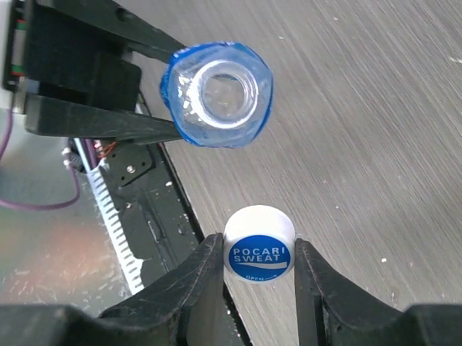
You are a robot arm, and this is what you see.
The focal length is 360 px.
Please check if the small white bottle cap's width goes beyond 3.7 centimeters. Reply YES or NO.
NO
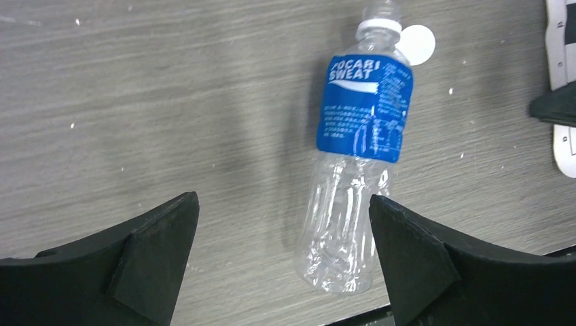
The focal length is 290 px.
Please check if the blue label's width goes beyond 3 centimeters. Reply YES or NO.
YES
